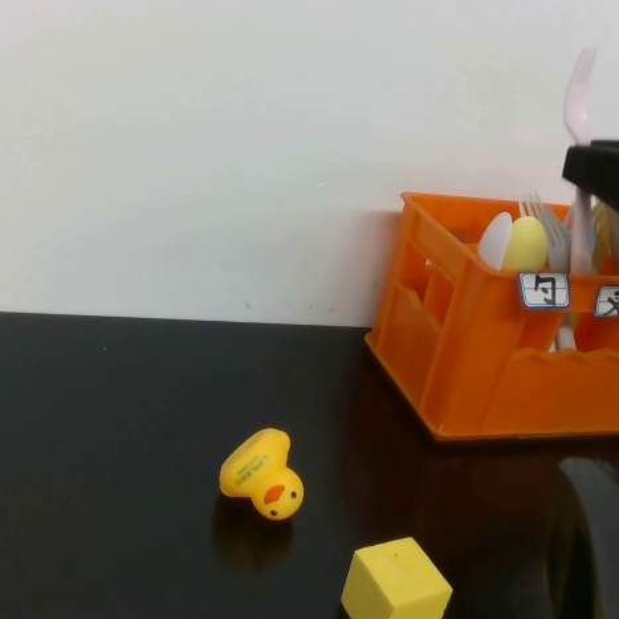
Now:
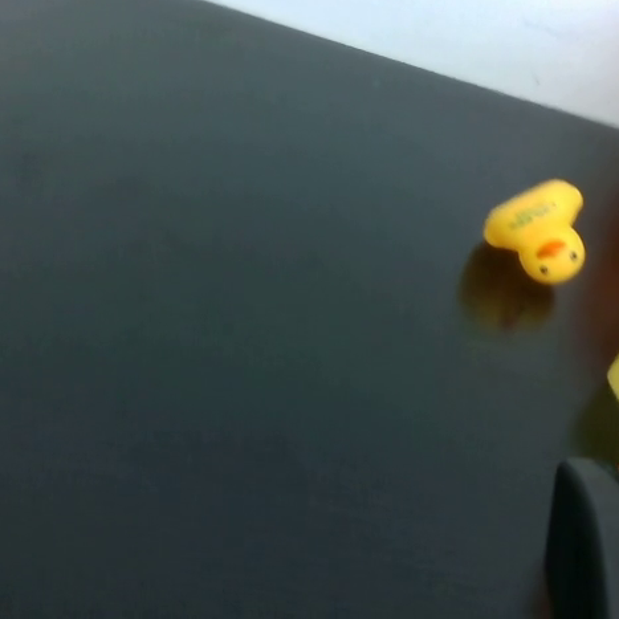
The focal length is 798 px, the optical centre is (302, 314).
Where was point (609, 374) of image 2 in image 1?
[342, 598]
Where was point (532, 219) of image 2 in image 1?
[251, 473]
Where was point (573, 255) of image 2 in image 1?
[292, 493]
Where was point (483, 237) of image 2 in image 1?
[220, 490]
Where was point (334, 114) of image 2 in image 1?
[67, 397]
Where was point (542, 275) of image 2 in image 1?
[273, 516]
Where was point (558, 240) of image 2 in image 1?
[278, 484]
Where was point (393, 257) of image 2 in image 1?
[139, 543]
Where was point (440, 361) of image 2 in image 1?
out of view
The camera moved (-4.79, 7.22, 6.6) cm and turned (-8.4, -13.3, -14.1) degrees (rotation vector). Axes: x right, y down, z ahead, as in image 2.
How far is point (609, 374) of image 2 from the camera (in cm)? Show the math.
Same point in image 1: (342, 598)
Lens distortion: small
Without the rotation = (342, 598) rotated by (8.4, 13.3, 14.1) degrees = (469, 502)
Disparity in x = 469 - 609 = -140 px
Pixels from centre = 469 - 302 = 167 px
Depth = (focal length * move right - pixels from centre * move ahead) / disparity = (798 * (-4.79) - 167 * 6.6) / (-140) = (-3822.42 - 1102.2) / (-140) = -4924.62 / (-140) = 35.2 cm
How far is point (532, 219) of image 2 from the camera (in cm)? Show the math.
Same point in image 1: (251, 473)
Lens distortion: small
Without the rotation = (251, 473) rotated by (8.4, 13.3, 14.1) degrees = (412, 361)
Disparity in y = 361 - 219 = 142 px
Pixels from centre = 361 - 314 = 47 px
Depth = (focal length * move down - pixels from centre * move ahead) / disparity = (798 * 7.22 - 47 * 6.6) / 142 = (5761.56 - 310.2) / 142 = 5451.36 / 142 = 38.4 cm
